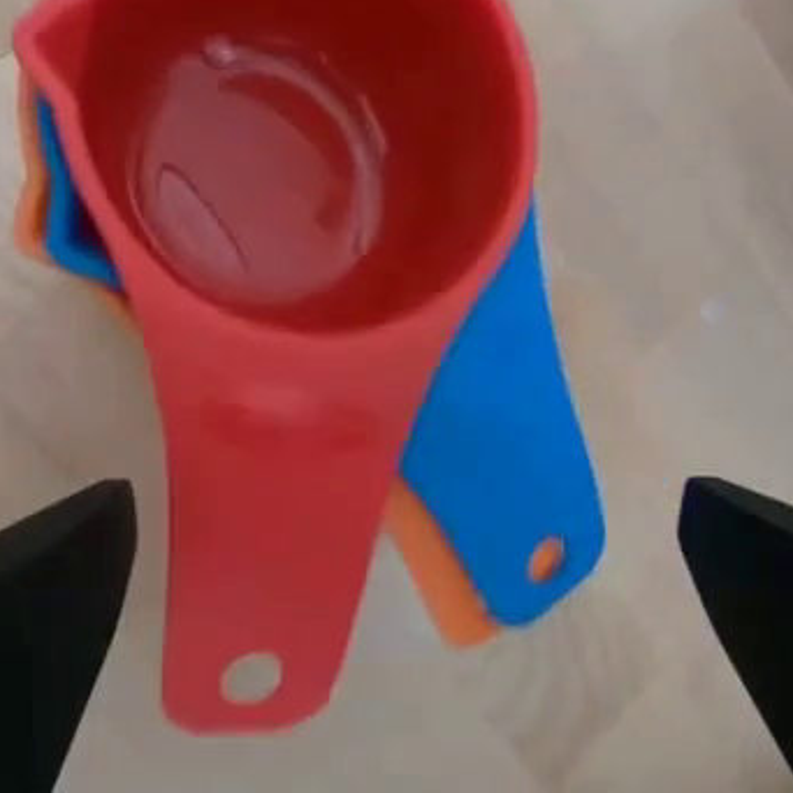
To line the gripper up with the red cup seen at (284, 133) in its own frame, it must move 2 inches up.
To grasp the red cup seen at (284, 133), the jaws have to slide left.
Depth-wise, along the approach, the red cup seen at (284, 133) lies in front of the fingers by 2 inches.
